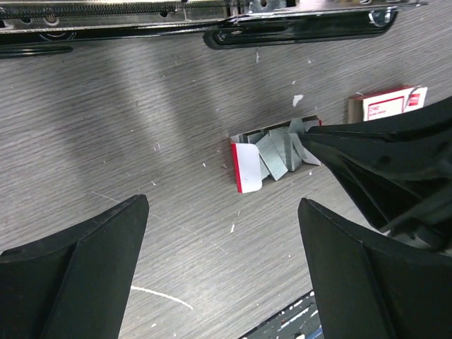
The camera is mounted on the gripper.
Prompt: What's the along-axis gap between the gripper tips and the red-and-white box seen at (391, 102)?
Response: Around 10.4 centimetres

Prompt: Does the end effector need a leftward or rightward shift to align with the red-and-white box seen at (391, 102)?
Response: Right

